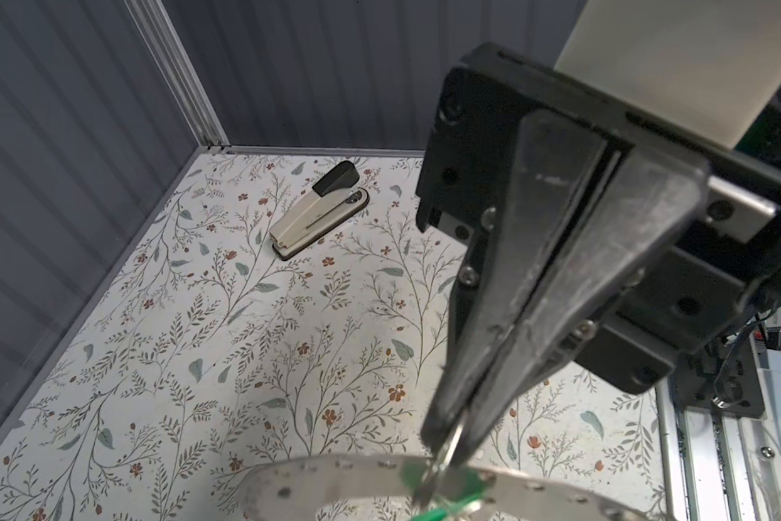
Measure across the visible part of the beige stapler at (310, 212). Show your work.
Physical size ≈ 14.0 cm
Edges: (272, 239), (358, 181)
Size in the image = √((358 - 272)² + (239 - 181)²) = 104 px
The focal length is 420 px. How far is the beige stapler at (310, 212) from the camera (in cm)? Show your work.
Depth = focal length · physical size / size in the image = 420 · 14.0 / 104 = 56.5 cm
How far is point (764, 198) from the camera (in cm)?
11.0
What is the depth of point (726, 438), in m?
0.38
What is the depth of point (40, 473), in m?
0.47
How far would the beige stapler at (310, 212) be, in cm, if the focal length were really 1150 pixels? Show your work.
Depth = focal length · physical size / size in the image = 1150 · 14.0 / 104 = 154.8 cm
